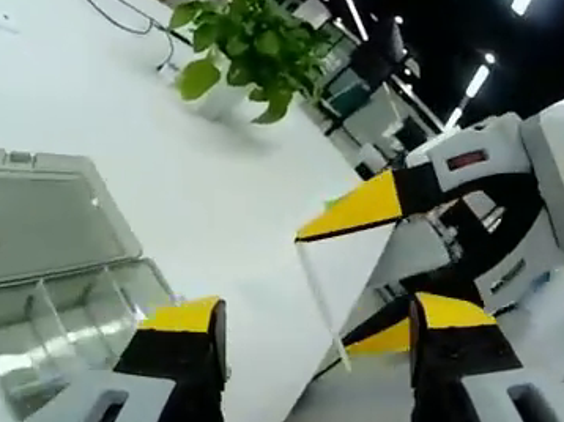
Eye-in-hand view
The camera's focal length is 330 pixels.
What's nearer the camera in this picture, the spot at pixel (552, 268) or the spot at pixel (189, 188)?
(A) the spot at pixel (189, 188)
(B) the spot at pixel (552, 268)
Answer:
(B)
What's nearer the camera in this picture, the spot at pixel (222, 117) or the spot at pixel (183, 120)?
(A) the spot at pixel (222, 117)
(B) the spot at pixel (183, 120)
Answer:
(B)
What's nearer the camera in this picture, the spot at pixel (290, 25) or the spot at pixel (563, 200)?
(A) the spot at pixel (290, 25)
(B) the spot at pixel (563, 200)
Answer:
(B)
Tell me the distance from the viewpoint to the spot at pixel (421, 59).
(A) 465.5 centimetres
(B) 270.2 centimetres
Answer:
(A)
